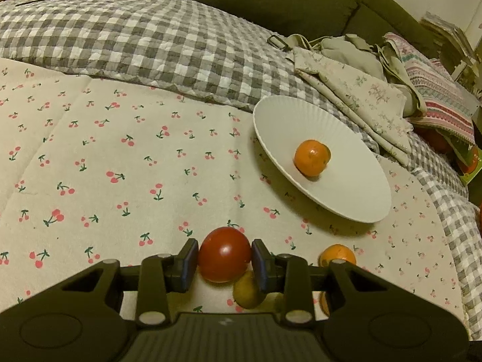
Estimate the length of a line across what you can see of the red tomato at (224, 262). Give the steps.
Actual size ~ 3.5 cm
Endpoints: (224, 226), (224, 282)
Size in the image = 282 - 226 = 56 px
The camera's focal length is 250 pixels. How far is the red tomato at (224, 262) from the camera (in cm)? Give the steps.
Depth = focal length * actual size / size in the image = 250 * 3.5 / 56 = 15.6 cm
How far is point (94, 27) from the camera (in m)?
0.264
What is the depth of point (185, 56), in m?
0.302
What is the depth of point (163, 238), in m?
0.184
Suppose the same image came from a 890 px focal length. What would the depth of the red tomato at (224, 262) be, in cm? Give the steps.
Depth = focal length * actual size / size in the image = 890 * 3.5 / 56 = 55.6 cm
